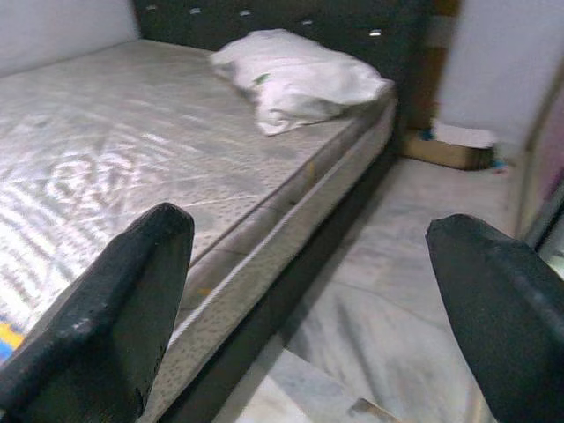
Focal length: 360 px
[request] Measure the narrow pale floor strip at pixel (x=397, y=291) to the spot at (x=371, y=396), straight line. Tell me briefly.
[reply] Roughly 302 millimeters in a straight line.
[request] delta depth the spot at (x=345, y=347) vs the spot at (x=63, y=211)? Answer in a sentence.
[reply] The spot at (x=345, y=347) is 190 millimeters farther back.
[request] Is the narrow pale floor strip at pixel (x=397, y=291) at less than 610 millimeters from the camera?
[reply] No
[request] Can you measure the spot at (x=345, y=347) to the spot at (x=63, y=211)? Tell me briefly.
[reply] About 696 millimeters, straight-line.
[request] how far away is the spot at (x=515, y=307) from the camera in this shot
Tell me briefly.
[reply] Maybe 67 millimeters.
